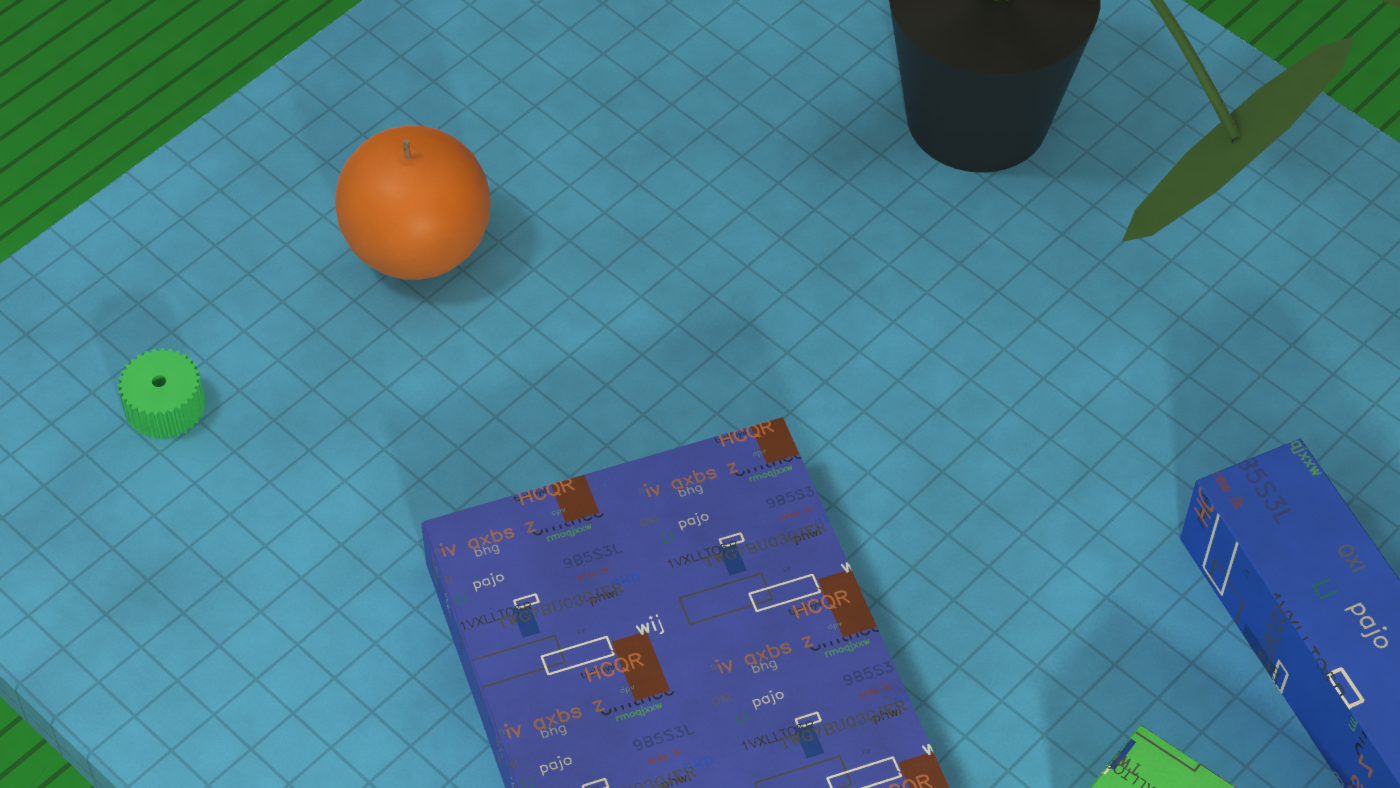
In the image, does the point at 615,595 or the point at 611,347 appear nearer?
the point at 615,595

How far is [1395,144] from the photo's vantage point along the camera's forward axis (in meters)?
1.300

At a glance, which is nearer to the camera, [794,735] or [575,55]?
[794,735]

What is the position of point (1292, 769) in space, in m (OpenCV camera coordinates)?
(0.227, 0.144, 1.122)

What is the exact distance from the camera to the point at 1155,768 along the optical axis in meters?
1.081

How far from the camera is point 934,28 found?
4.030ft

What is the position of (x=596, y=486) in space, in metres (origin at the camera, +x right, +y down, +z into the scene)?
(-0.041, 0.037, 1.155)

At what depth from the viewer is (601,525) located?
114.5cm

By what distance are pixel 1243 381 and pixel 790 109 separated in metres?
0.238

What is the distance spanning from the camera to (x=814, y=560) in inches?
44.75

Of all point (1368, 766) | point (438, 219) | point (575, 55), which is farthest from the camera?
point (575, 55)

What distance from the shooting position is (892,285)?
49.33 inches

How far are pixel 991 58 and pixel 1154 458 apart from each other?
0.589 feet

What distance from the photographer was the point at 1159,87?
1318mm

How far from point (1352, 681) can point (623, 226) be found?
37.5cm

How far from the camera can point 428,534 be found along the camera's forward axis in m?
1.142

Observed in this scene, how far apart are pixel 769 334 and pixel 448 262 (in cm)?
13.9

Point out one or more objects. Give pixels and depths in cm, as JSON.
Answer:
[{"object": "gear", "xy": [161, 393], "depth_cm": 119.5}]
